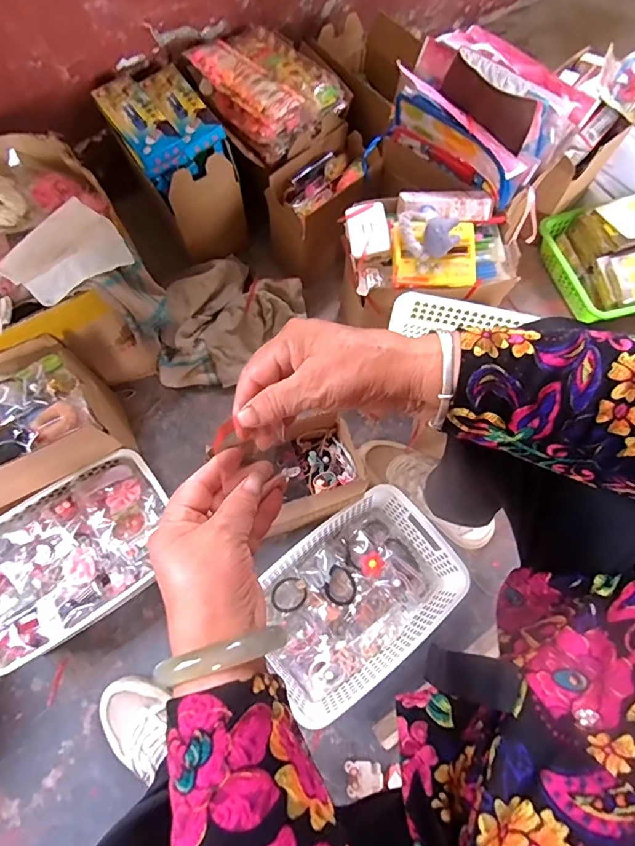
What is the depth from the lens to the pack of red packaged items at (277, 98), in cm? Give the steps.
Edges: (215, 39), (304, 149)
Actual size across the line of sight ~ 24.5 cm
Apparent size = sqrt((304 - 215)**2 + (149 - 39)**2) = 141 px
Focal length ~ 480 px
Depth = focal length * actual size / apparent size = 480 * 24.5 / 141 = 83.4 cm
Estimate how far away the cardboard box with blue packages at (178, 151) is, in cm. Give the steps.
Edges: (126, 70), (240, 252)
Actual size across the line of sight ~ 38.2 cm
Apparent size = sqrt((240 - 126)**2 + (252 - 70)**2) = 215 px
Depth = focal length * actual size / apparent size = 480 * 38.2 / 215 = 85.3 cm
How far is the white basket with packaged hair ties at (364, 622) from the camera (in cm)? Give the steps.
Edges: (271, 668), (436, 529)
Actual size across the line of sight ~ 31.2 cm
Apparent size = sqrt((436 - 271)**2 + (668 - 529)**2) = 216 px
Depth = focal length * actual size / apparent size = 480 * 31.2 / 216 = 69.3 cm
